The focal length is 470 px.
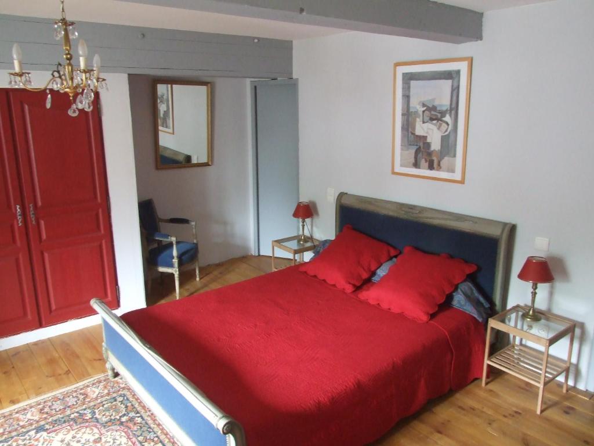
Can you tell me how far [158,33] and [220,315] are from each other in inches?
87.6

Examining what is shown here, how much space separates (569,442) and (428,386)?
2.45 feet

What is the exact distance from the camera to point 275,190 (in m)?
5.11

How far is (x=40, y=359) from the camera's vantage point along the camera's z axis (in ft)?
11.1

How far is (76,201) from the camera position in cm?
363

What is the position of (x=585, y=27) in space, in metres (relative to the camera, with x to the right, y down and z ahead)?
(1.57, -1.07, 2.60)

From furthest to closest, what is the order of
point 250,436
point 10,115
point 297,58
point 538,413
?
point 297,58 → point 10,115 → point 538,413 → point 250,436

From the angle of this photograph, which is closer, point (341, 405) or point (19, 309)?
point (341, 405)

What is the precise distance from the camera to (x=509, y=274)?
123 inches

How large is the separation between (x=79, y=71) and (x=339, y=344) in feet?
6.17

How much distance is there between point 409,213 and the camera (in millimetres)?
3559

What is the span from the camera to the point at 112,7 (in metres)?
2.90

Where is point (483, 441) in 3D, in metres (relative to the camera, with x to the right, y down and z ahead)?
(0.98, 1.15, 2.50)

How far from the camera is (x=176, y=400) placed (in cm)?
220

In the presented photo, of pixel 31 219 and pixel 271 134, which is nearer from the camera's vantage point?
pixel 31 219

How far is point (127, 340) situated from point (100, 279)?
1470mm

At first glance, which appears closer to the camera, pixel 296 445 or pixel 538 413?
pixel 296 445

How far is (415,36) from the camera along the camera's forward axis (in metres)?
2.77

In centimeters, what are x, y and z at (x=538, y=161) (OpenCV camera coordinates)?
(147, -37, 289)

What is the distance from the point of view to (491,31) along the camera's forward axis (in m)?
2.97

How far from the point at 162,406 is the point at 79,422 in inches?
27.8

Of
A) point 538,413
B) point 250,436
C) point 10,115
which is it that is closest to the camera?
point 250,436

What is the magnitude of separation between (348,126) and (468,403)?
2.30m
